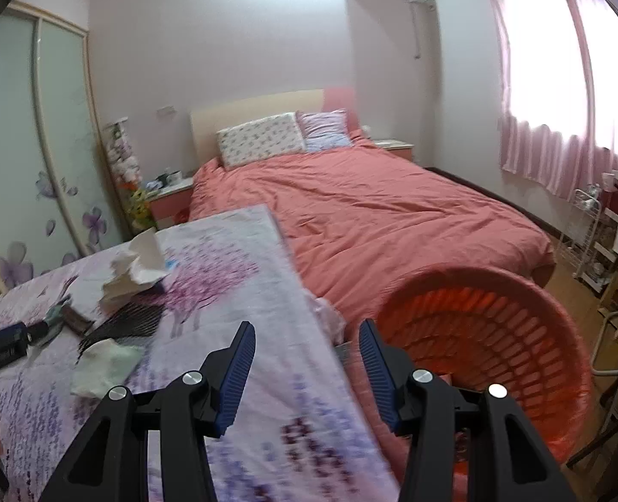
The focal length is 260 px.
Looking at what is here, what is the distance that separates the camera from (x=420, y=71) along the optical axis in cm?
222.3

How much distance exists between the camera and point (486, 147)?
2.028 m

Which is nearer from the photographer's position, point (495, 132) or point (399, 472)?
point (399, 472)

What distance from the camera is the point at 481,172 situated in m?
2.200

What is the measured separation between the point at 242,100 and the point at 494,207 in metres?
1.970

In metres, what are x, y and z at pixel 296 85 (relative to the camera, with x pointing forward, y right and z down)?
(2.011, -0.107, -1.472)

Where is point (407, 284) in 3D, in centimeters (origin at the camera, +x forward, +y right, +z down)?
(28.7, 11.3, 3.8)

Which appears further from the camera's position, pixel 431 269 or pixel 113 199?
pixel 113 199

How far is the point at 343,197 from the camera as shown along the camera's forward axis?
1184 millimetres

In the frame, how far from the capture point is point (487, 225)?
0.834 m

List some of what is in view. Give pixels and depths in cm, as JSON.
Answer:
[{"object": "nightstand", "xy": [169, 191], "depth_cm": 177.4}, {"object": "orange basket", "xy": [502, 337], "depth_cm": 28.4}, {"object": "table", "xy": [266, 282], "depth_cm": 29.7}, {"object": "red cover", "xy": [373, 213], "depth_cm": 100.7}, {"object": "white paper", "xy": [138, 265], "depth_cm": 27.5}]

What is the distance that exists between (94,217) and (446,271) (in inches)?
85.14

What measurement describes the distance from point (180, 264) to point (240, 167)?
163.0cm

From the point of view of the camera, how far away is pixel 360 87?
2173mm

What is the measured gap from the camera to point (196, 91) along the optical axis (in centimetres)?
177.6

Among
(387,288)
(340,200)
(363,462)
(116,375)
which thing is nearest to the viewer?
(363,462)

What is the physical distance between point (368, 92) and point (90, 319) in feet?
8.903

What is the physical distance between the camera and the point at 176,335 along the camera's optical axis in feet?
0.780
